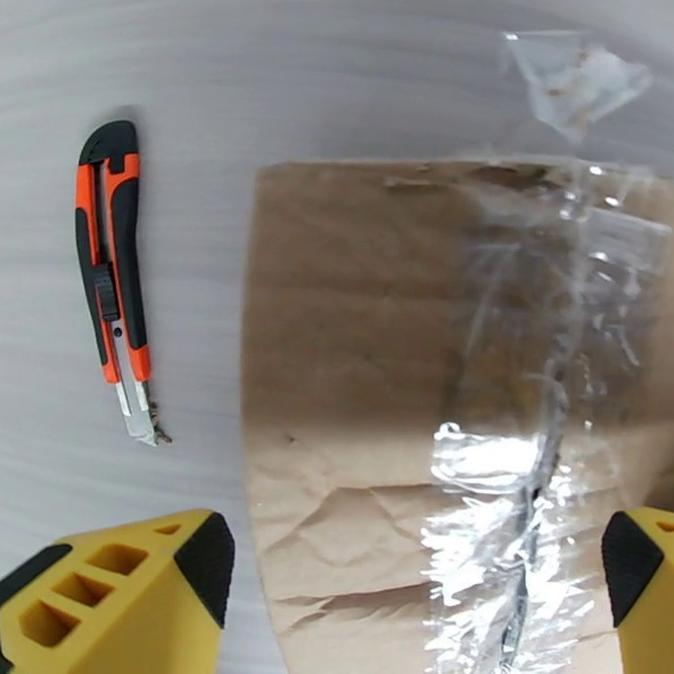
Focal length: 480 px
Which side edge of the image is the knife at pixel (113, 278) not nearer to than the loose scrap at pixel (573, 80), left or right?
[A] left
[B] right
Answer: [B] right
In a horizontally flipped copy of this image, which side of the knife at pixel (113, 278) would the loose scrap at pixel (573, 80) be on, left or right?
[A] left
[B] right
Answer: [A] left
